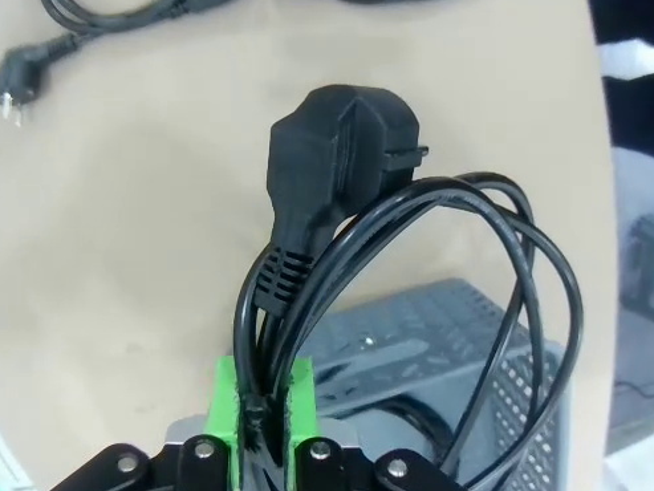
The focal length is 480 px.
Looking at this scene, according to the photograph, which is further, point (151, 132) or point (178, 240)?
point (178, 240)

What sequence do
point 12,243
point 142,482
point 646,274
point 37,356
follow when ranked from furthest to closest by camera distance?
point 646,274
point 37,356
point 12,243
point 142,482

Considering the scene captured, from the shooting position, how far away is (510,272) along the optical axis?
365 millimetres

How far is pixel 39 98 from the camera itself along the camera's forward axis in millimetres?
291

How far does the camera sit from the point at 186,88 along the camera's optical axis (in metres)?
0.302

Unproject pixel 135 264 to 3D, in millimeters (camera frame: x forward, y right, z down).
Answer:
(334, -139, 13)

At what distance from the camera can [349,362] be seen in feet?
0.933

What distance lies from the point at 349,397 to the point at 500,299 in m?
0.183

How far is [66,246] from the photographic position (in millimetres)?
324

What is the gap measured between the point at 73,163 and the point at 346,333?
22.7 cm

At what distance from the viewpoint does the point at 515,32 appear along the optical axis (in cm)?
30.8

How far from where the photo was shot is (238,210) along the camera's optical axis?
330 millimetres

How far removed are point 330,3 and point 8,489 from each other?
778 millimetres

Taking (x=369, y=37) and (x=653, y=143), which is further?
(x=653, y=143)

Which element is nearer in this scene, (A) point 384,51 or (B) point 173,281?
(A) point 384,51

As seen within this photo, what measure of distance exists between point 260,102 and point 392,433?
28.5 cm

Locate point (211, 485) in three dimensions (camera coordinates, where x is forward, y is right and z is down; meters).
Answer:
(0.086, -0.023, 0.047)

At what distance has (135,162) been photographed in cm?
31.2

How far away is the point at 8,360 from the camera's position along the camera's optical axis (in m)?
0.346

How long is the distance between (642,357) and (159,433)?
171.9 centimetres

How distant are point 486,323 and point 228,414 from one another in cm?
20.8

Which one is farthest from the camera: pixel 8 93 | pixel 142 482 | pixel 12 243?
pixel 12 243

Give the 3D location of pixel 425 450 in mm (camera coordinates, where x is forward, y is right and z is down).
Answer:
(396, 87, 181)
